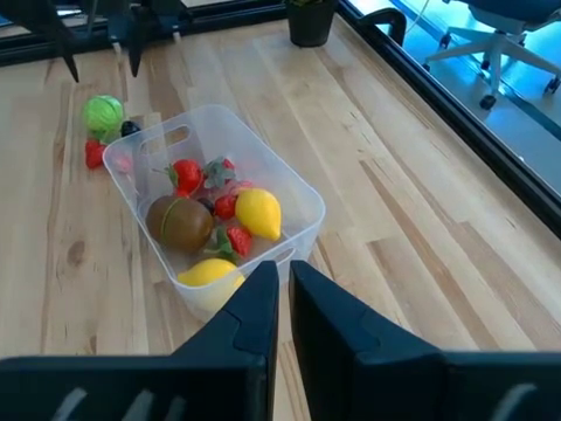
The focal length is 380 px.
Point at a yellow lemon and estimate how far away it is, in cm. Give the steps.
Pixel: (257, 205)
Edges: (258, 188), (258, 235)
Size in the image = 235 - 188 = 47 px
True size: about 4.1 cm
Distance = focal length * true size / size in the image = 380 * 4.1 / 47 = 33.1 cm
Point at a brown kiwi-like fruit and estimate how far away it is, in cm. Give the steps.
Pixel: (179, 221)
Edges: (147, 212), (210, 234)
Size in the image = sqrt((210 - 147)^2 + (234 - 212)^2) = 67 px
True size: about 6.7 cm
Distance = focal length * true size / size in the image = 380 * 6.7 / 67 = 38.0 cm
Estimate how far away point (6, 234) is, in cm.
41.3
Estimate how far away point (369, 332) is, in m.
0.066
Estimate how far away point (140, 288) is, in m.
0.365
